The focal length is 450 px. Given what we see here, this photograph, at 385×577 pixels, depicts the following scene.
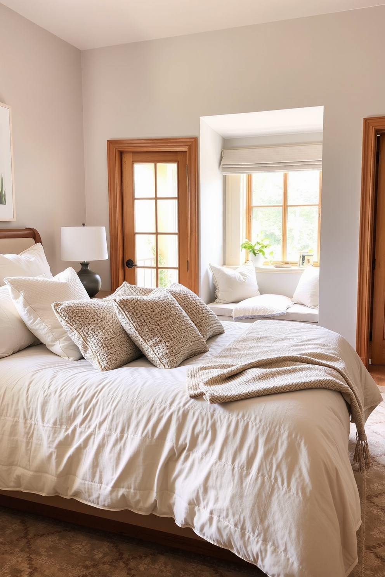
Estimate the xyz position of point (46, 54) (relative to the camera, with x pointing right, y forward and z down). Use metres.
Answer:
(-1.25, 3.86, -2.01)

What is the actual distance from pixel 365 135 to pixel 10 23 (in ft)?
9.51

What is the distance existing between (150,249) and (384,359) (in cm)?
246

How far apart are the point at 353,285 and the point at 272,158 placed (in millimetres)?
1867

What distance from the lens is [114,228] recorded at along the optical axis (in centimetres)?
448

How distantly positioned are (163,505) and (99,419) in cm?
39

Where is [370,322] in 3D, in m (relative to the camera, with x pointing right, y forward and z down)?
(1.63, 4.14, 0.32)

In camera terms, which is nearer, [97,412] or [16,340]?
[97,412]

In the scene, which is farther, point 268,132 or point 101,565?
point 268,132

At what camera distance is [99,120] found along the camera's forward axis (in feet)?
14.3

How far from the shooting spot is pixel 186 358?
2.16m

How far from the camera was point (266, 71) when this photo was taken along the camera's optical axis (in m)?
3.85

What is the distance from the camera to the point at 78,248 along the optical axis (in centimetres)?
363

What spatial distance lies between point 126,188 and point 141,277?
90 centimetres

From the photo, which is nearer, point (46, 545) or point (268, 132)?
point (46, 545)

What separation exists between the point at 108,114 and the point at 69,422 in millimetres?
3392

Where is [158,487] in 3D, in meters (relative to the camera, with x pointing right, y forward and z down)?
(-0.12, 1.60, 0.71)

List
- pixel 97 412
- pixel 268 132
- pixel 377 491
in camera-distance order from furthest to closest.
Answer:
pixel 268 132, pixel 377 491, pixel 97 412

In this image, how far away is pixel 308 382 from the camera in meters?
1.69

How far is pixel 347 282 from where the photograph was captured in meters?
3.86

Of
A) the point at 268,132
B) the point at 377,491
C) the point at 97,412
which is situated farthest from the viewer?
the point at 268,132

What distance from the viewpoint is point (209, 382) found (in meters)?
1.70

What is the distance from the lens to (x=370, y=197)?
3715 mm
